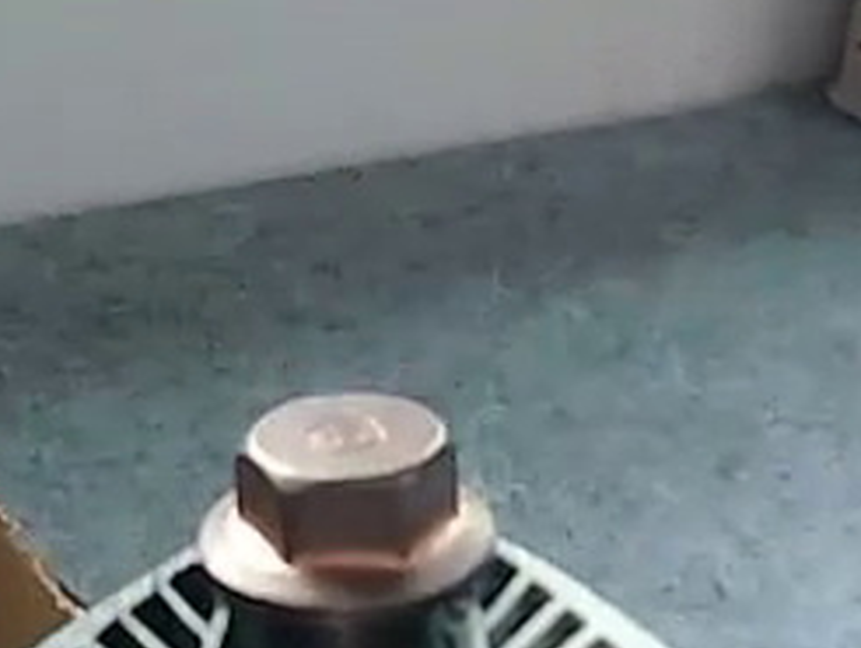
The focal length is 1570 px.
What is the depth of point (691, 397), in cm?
47.5
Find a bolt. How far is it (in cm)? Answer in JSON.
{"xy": [348, 478], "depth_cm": 11.7}
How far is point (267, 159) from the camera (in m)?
0.57
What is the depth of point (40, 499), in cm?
40.2
